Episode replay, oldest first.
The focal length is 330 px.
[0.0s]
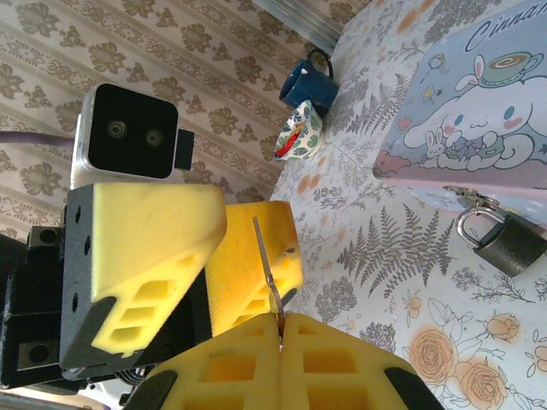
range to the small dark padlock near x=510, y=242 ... 20.6 centimetres
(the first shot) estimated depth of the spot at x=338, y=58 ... 72.3 centimetres
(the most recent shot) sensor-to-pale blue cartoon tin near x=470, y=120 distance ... 20.9 centimetres
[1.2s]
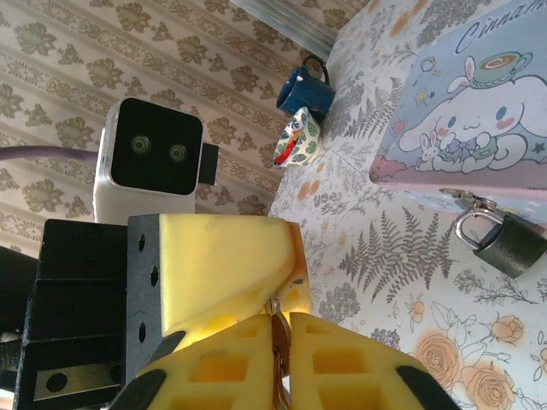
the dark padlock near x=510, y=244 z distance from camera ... 20.3 centimetres
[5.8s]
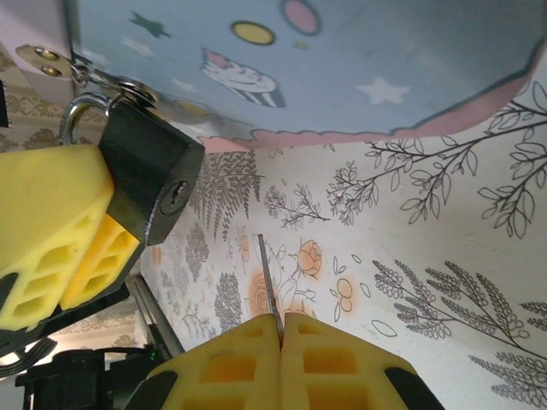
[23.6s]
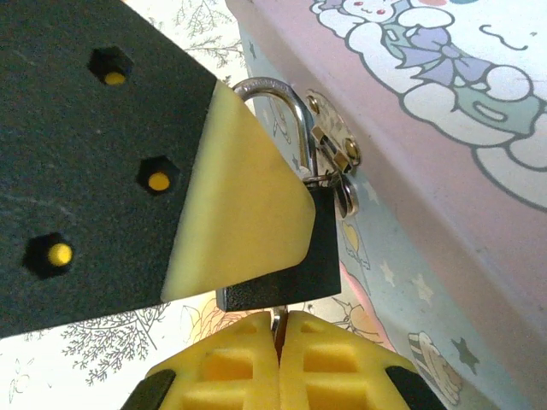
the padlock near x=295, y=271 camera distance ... 8.0 centimetres
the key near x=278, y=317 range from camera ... 8.4 centimetres
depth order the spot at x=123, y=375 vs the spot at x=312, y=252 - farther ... the spot at x=123, y=375
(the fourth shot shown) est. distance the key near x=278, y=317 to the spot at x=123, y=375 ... 9.7 centimetres
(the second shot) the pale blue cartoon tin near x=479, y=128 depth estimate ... 19.5 centimetres
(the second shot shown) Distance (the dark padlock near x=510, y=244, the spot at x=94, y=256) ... 22.8 centimetres
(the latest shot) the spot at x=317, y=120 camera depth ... 8.3 centimetres
